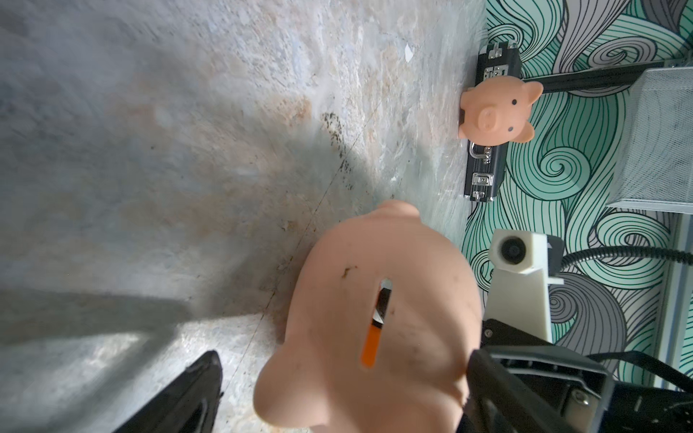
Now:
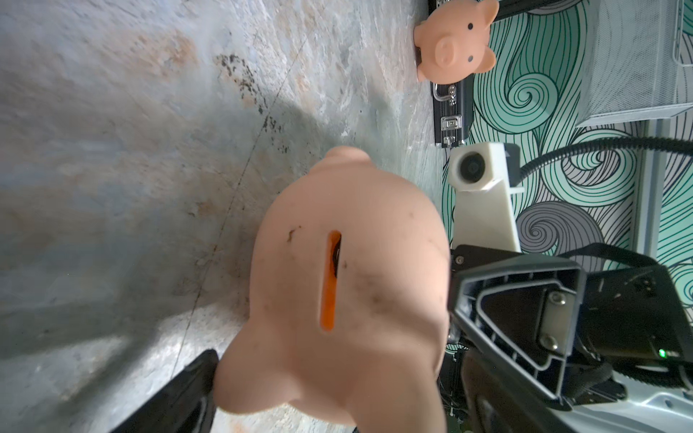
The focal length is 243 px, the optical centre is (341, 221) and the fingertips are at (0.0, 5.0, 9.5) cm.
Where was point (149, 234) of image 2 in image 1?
[257, 239]
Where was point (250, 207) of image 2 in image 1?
[319, 230]
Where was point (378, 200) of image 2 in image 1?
[428, 259]
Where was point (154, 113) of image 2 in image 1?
[279, 152]
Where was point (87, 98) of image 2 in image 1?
[248, 139]
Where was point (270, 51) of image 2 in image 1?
[356, 110]
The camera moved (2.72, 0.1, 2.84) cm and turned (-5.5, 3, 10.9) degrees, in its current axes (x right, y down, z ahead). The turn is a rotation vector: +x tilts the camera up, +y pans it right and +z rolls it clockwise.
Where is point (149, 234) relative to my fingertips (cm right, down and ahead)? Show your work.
In image 1: (257, 239)
Lens distortion: small
Corrected for the turn = (257, 239) rotated by (5.5, -3, -10.9) degrees = (246, 233)
Disparity in x = 246 - 149 = 97 px
Pixels from centre = 246 - 341 = -95 px
Depth = (focal length * move right - pixels from centre * move ahead) / disparity = (243 * 2.72 - (-95) * 2.84) / 97 = (660.96 - (-269.8)) / 97 = 930.76 / 97 = 9.6 cm
Right of the camera = (x - centre x) * depth / focal length = (149 - 341) * 9.6 / 243 = -7.6 cm
Down from the camera = (y - centre y) * depth / focal length = (234 - 221) * 9.6 / 243 = 0.5 cm
From the fingertips = (right, down, depth) - fingertips = (-7.6, 0.5, 9.6) - (0.0, 5.0, 9.5) = (-7.6, -4.5, 0.1) cm
Between the fingers? no
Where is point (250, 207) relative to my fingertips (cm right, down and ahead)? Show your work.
In image 1: (319, 230)
Lens distortion: small
Corrected for the turn = (319, 230) rotated by (5.5, -3, -10.9) degrees = (306, 212)
Disparity in x = 306 - 250 = 56 px
Pixels from centre = 306 - 341 = -35 px
Depth = (focal length * move right - pixels from centre * move ahead) / disparity = (243 * 2.72 - (-35) * 2.84) / 56 = (660.96 - (-99.4)) / 56 = 760.36 / 56 = 13.6 cm
Right of the camera = (x - centre x) * depth / focal length = (250 - 341) * 13.6 / 243 = -5.1 cm
Down from the camera = (y - centre y) * depth / focal length = (207 - 221) * 13.6 / 243 = -0.8 cm
From the fingertips = (right, down, depth) - fingertips = (-5.1, -0.8, 13.6) - (0.0, 5.0, 9.5) = (-5.1, -5.8, 4.1) cm
Between the fingers? no
